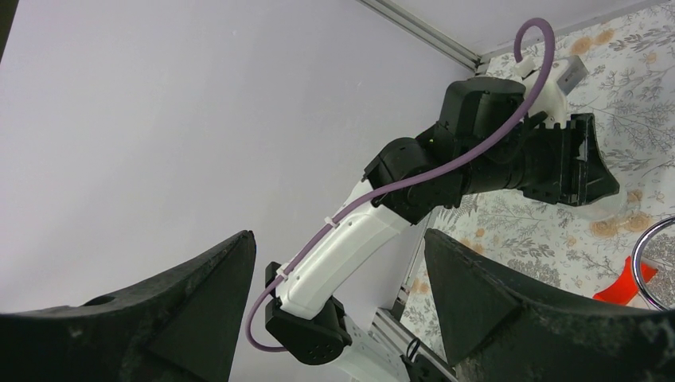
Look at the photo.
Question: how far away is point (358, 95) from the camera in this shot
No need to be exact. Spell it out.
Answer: Eighty-five centimetres.

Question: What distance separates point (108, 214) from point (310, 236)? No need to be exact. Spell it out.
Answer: Forty-three centimetres.

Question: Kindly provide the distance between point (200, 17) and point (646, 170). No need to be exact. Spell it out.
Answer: Eighty-three centimetres.

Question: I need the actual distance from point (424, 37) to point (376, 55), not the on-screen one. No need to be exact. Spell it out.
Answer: Fourteen centimetres.

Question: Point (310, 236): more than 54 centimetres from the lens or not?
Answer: Yes.

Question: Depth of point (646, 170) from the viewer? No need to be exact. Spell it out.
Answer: Forty-eight centimetres.

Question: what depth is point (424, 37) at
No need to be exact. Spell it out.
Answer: Eighty-seven centimetres.

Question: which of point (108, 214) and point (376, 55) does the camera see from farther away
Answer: Point (376, 55).

